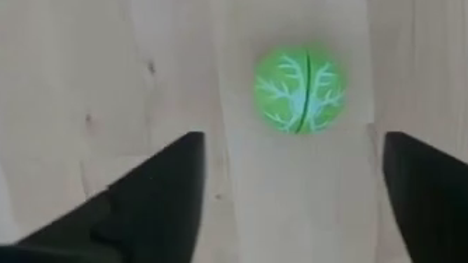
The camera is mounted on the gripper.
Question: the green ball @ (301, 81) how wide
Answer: 4.9 cm.

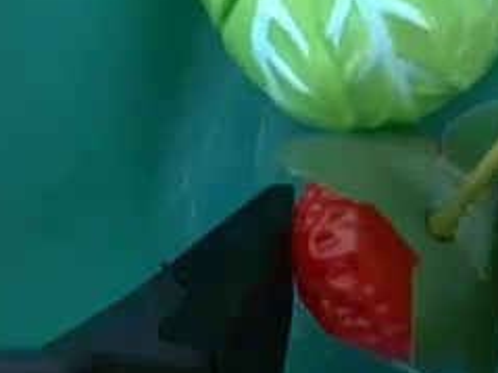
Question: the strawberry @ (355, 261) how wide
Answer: 1.5 cm.

